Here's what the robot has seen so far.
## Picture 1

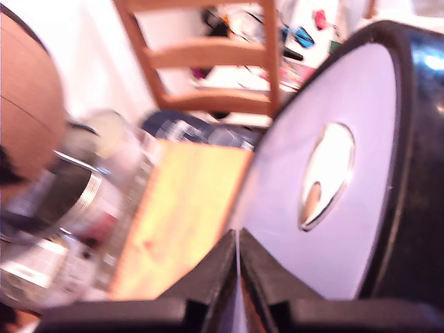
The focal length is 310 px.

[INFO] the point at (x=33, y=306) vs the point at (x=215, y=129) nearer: the point at (x=33, y=306)
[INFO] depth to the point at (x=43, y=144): 33.0cm
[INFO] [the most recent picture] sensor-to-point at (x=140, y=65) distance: 80.0cm
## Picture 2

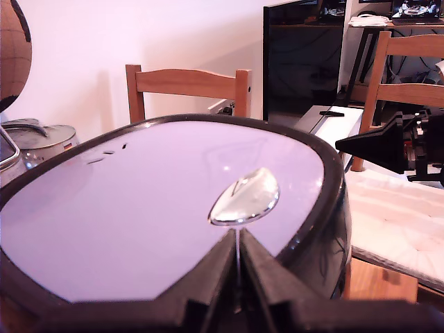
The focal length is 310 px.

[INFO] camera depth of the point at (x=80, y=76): 78.5cm
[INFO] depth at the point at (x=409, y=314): 5.3cm
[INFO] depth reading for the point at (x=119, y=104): 91.5cm
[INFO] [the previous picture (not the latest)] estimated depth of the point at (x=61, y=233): 43.4cm
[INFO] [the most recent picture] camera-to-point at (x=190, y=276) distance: 9.1cm
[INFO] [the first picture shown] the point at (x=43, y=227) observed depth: 44.0cm
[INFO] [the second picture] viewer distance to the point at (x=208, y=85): 74.3cm
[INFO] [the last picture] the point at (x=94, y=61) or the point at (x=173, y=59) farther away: the point at (x=173, y=59)
